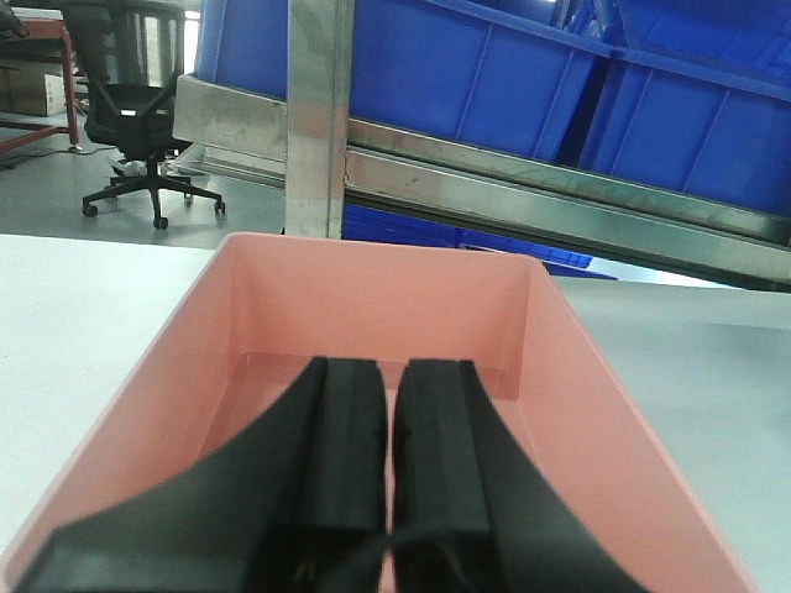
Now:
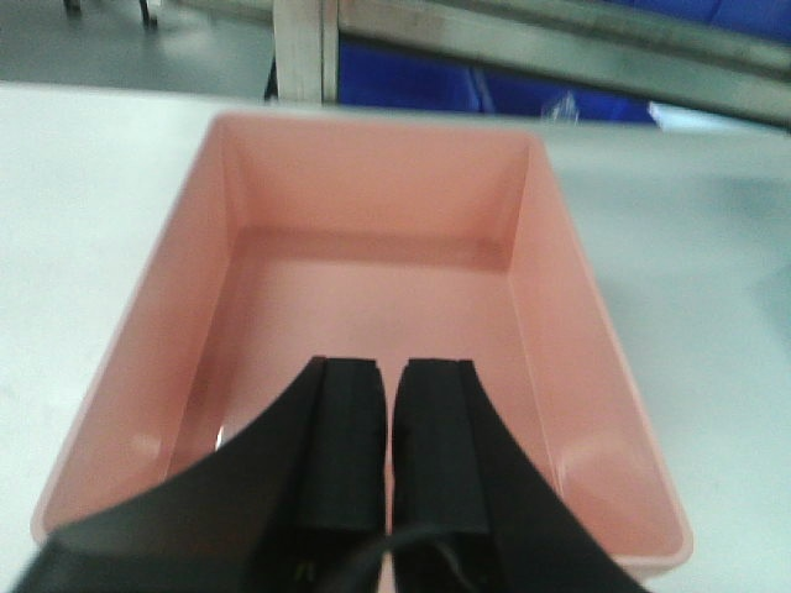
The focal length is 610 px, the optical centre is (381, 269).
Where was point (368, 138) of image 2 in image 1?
[375, 258]
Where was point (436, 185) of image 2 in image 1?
[441, 307]
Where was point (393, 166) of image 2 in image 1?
[398, 286]
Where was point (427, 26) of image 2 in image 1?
[424, 190]
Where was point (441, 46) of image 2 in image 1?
[437, 208]
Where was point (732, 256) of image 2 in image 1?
[743, 392]
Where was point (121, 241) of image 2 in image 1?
[119, 363]
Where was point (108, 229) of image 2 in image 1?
[106, 352]
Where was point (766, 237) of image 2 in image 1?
[774, 376]
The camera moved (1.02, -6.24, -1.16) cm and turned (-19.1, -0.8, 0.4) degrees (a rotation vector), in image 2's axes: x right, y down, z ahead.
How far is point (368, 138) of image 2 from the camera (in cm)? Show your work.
Match in image 1: (375, 258)
Lens distortion: small
With the camera's turn undone = (375, 258) rotated by (19.1, 0.8, -0.4) degrees = (383, 45)
Disparity in y = 45 − 138 = -93 px
Pixels from centre = 45 − 269 = -224 px
Depth = (focal length × move down − pixels from centre × move ahead) ÷ disparity = (610 × (-6.24) − (-224) × (-1.16)) ÷ (-93) = (-3806.4 − 259.84) ÷ (-93) = -4066.24 ÷ (-93) = 43.7 cm
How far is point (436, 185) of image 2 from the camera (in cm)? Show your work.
Match in image 1: (441, 307)
Lens distortion: small
With the camera's turn undone = (441, 307) rotated by (19.1, 0.8, -0.4) degrees = (452, 99)
Disparity in y = 99 − 185 = -86 px
Pixels from centre = 99 − 269 = -170 px
Depth = (focal length × move down − pixels from centre × move ahead) ÷ disparity = (610 × (-6.24) − (-170) × (-1.16)) ÷ (-86) = (-3806.4 − 197.2) ÷ (-86) = -4003.6 ÷ (-86) = 46.6 cm
